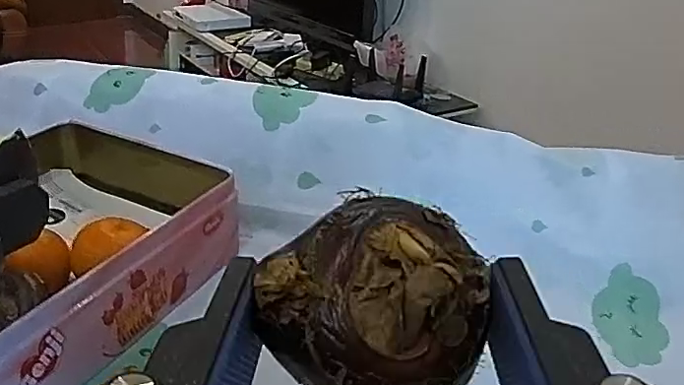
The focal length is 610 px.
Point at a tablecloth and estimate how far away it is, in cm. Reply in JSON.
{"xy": [659, 226], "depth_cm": 32.3}
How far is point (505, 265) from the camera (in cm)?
10.9
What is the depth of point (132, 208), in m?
0.365
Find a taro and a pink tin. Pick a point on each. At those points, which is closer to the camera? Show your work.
Taro: at (379, 309), depth ≈ 10.0 cm
Pink tin: at (127, 306), depth ≈ 25.1 cm
Depths: 10.0 < 25.1
Closer to the camera: taro
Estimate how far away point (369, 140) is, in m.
0.379
